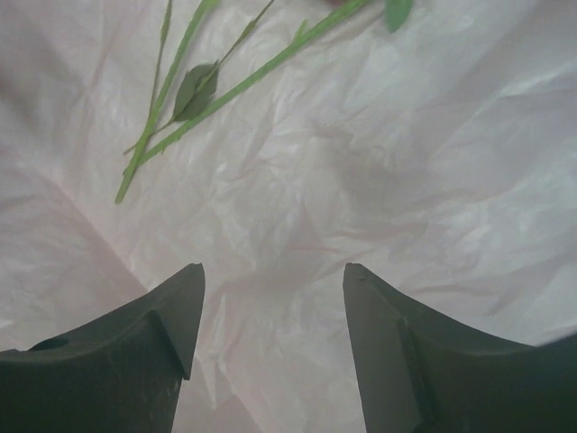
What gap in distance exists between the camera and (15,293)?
319 mm

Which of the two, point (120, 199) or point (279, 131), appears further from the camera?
point (120, 199)

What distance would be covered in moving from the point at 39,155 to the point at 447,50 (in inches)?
13.66

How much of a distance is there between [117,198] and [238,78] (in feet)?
0.491

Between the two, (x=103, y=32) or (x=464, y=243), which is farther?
(x=103, y=32)

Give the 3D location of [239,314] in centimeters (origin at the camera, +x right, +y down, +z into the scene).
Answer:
(-4.0, 8.0, 31.7)

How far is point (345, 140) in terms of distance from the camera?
260mm

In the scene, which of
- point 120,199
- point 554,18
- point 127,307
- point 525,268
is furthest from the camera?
point 120,199

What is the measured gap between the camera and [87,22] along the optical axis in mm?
299

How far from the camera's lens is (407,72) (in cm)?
24.0

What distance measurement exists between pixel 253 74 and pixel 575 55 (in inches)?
7.34

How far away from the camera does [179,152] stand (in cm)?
30.1

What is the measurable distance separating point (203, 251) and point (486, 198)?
0.683 ft

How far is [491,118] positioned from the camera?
23.0 centimetres

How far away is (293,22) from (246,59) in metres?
0.039

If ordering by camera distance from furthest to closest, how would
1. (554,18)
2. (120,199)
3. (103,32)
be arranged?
(120,199) > (103,32) > (554,18)

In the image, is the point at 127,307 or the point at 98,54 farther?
the point at 98,54

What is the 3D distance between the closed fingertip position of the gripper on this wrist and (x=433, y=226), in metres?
0.146

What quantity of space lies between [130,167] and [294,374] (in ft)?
0.704

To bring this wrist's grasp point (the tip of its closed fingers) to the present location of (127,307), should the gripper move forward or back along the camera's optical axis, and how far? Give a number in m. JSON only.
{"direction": "back", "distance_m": 0.052}

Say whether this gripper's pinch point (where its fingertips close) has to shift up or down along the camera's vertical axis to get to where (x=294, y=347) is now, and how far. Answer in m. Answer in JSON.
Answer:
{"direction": "down", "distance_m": 0.083}

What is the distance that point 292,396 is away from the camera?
0.319m

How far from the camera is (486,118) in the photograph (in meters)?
0.231

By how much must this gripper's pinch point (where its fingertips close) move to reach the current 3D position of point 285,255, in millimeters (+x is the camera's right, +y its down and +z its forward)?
(3, 9, 145)

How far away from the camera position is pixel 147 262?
337 millimetres

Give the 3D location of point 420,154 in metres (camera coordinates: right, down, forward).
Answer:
(0.083, -0.039, 0.247)

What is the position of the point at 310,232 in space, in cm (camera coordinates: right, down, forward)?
(1.6, 1.1, 28.2)
